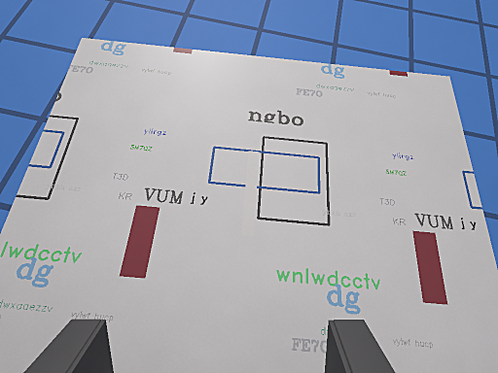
The horizontal offset in the image from the tool tip to the sheet of paper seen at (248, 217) is 8 mm right.
In the pointing direction, the distance still to close between the jaws and the sheet of paper is 57 mm.
The along-axis distance from the fingertips to point (436, 234) works out to 58 mm.
Before approaching point (436, 234), the arm must first move 92 mm right and 10 mm up.
Lining the jaws up with point (97, 266) requires a translation of 52 mm left and 4 mm up.
Centering the claw on point (257, 55) means moving it 13 mm right and 91 mm up.
